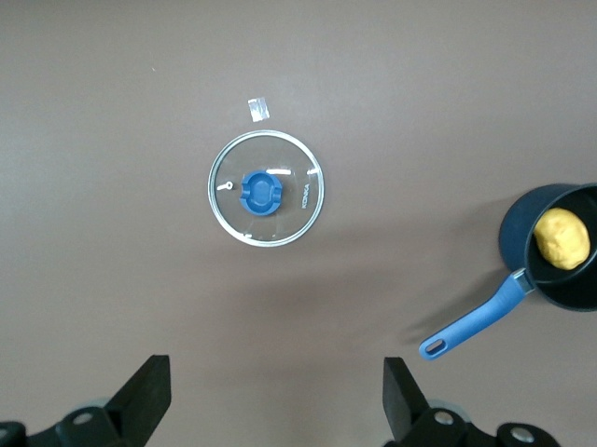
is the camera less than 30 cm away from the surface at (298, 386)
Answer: No.
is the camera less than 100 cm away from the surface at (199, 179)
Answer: Yes.
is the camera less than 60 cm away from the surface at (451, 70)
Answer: Yes.
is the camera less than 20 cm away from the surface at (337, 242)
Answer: No.
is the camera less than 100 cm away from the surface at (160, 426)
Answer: Yes.
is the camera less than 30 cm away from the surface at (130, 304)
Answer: No.
